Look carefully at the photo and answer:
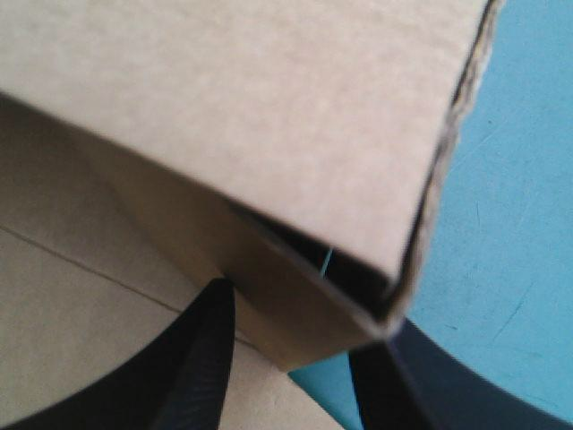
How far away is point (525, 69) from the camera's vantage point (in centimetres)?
27.2

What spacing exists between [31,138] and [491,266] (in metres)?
0.273

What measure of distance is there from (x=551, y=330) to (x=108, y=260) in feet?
0.806

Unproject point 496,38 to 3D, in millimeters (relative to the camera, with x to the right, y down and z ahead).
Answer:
(130, -96, 275)

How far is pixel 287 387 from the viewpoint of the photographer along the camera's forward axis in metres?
0.235

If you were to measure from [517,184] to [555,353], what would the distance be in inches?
3.67

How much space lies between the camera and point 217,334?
0.318ft

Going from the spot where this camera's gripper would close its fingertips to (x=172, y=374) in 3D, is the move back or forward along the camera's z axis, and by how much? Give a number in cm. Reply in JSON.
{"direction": "back", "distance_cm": 4.8}

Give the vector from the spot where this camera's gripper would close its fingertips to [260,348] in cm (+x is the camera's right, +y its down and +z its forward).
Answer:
(-1.4, 4.5, 10.0)

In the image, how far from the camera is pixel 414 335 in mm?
89

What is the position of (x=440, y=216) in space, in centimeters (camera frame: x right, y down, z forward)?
(8.9, 1.3, 25.5)

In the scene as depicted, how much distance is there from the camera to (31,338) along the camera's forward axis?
24.0 centimetres

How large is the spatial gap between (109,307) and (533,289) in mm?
233

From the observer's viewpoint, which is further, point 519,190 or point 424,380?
point 519,190

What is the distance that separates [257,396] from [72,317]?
108mm

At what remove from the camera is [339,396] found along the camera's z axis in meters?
0.235

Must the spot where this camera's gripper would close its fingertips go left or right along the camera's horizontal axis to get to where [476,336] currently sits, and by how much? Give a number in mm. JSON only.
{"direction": "right", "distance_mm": 102}

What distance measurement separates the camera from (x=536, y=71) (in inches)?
10.69

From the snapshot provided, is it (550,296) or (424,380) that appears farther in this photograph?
(550,296)

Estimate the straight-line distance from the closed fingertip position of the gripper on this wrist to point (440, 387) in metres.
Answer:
0.056

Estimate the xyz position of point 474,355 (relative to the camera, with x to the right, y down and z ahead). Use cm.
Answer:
(10.1, 8.6, 23.9)

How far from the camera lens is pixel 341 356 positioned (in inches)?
9.41

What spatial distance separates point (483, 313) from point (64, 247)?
0.769 ft

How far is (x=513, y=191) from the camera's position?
257 millimetres

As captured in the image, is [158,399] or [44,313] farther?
[44,313]
